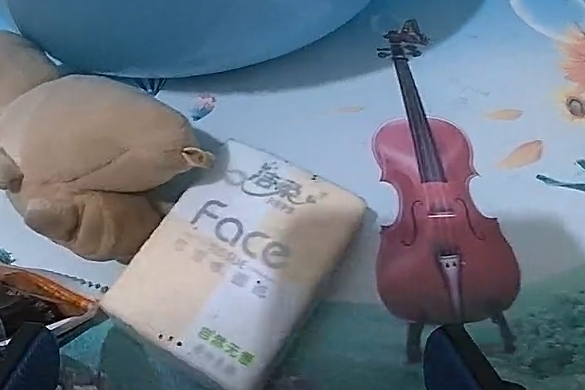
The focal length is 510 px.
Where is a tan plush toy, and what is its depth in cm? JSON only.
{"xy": [74, 148], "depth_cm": 12.6}
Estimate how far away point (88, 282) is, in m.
0.153
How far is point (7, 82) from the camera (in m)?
0.150
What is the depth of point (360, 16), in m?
0.207
